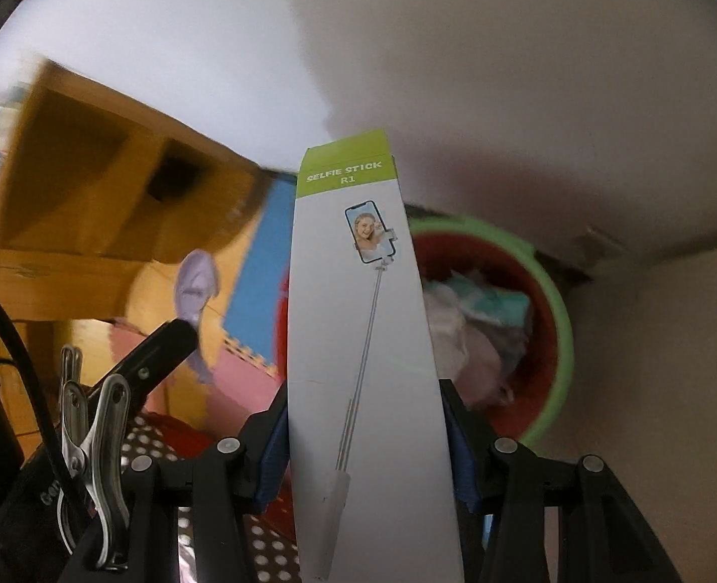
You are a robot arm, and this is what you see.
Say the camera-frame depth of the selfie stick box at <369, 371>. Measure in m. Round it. approximately 0.10 m
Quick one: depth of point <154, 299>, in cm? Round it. approximately 102 cm
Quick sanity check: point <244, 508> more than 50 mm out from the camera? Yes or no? yes
